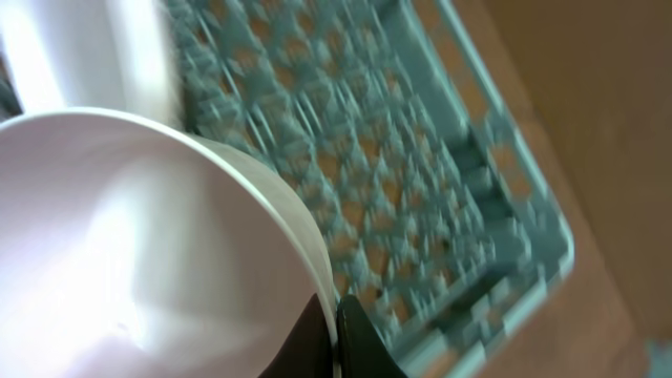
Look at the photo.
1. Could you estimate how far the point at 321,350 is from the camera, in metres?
0.065 metres
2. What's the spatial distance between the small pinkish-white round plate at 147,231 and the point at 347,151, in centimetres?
22.9 centimetres
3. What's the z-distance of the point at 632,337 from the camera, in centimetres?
48.3 centimetres
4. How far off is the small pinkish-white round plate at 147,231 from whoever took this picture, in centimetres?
12.9 centimetres
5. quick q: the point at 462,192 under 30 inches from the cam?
yep
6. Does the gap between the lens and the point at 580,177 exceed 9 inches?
yep
